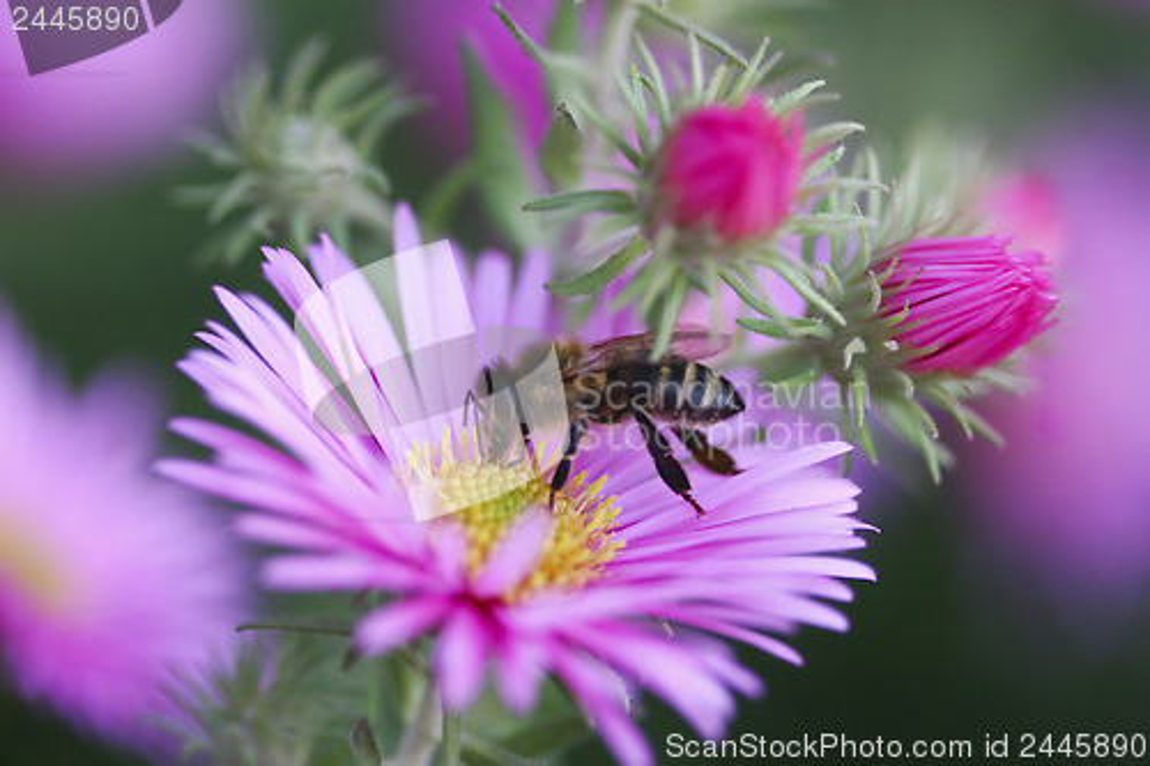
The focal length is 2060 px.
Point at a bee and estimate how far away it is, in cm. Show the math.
Pixel: (615, 401)
Edge pixels: (468, 396), (744, 406)
Span in the image = √((744 - 468)² + (406 - 396)²) = 276 px
True span ≈ 1.3 cm
Distance from the camera = focal length × true span / span in the image = 2060 × 1.3 / 276 = 9.7 cm
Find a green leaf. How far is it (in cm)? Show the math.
Pixel: (497, 155)
Edge pixels: (468, 47), (520, 247)
Span in the image = √((520 - 468)² + (247 - 47)²) = 207 px
True span ≈ 1.1 cm
Distance from the camera = focal length × true span / span in the image = 2060 × 1.1 / 207 = 10.9 cm
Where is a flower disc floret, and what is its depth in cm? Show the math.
Pixel: (509, 507)
Edge pixels: (408, 456), (610, 560)
Span in the image = √((610 - 408)² + (560 - 456)²) = 227 px
True span ≈ 1.1 cm
Distance from the camera = focal length × true span / span in the image = 2060 × 1.1 / 227 = 10.0 cm
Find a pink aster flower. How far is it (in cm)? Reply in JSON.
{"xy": [964, 302], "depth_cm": 9.1}
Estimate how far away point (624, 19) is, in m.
0.103
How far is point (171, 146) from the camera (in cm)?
14.5
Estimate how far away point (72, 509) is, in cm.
13.0
